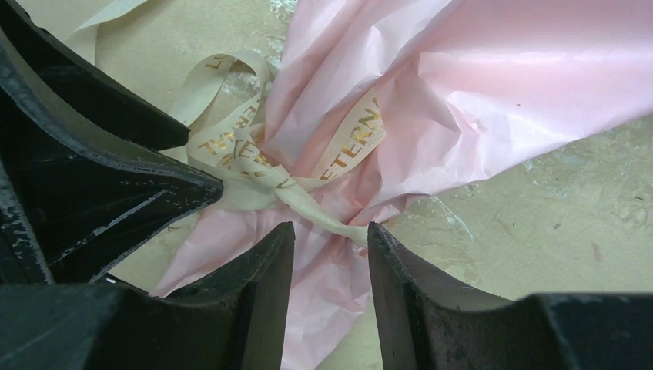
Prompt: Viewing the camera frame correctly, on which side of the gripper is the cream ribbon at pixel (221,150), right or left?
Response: Left

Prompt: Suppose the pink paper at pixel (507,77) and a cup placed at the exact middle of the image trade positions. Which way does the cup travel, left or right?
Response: Right

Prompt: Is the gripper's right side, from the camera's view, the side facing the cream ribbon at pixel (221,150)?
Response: No

